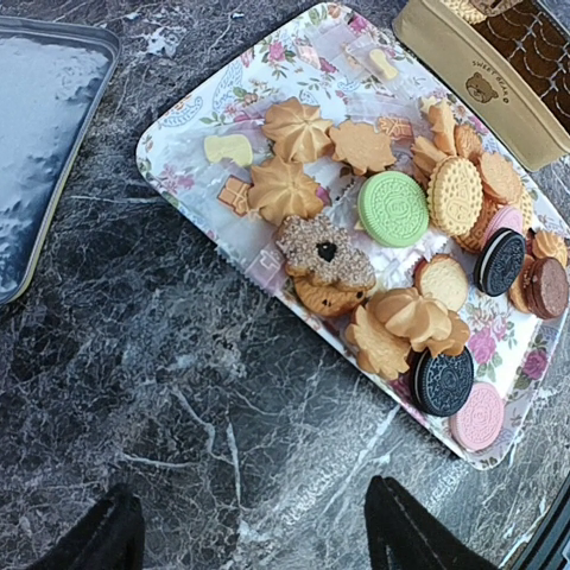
**Question:** Scanning the image from left to right, would you reach the round tan cookie at (455, 196) before or after the gripper?
**Answer:** after

**Question:** Which way should a virtual pan shift the view, left or right, so that the round tan cookie at (455, 196) drifts toward the centre?
**Answer:** right

